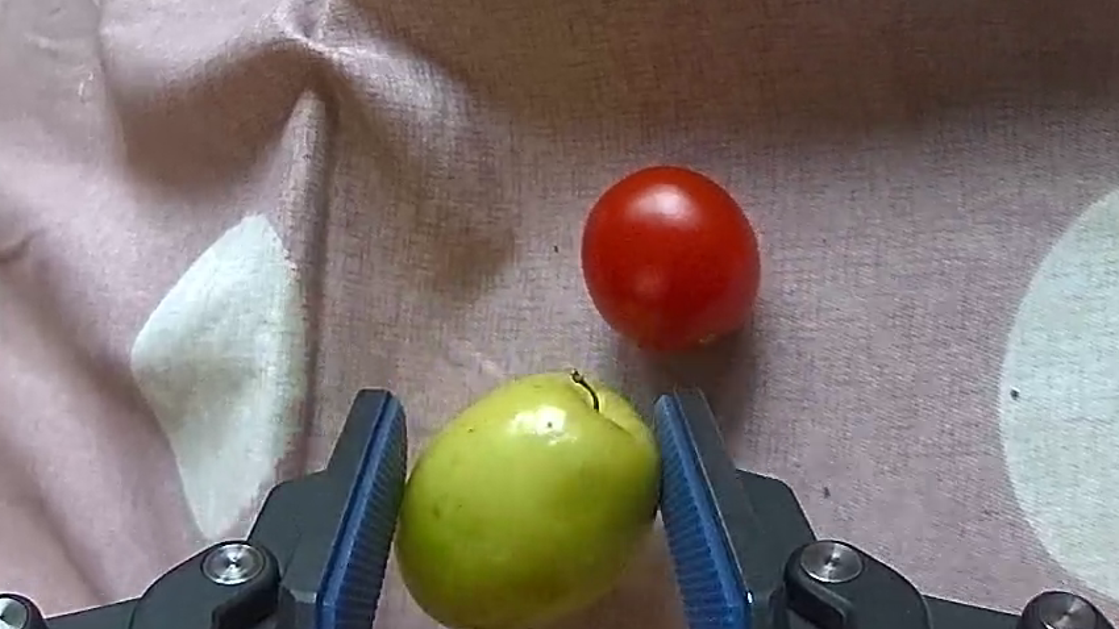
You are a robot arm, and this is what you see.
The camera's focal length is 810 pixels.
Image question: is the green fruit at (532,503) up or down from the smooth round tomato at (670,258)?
Down
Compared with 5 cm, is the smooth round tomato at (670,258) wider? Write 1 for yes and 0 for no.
0
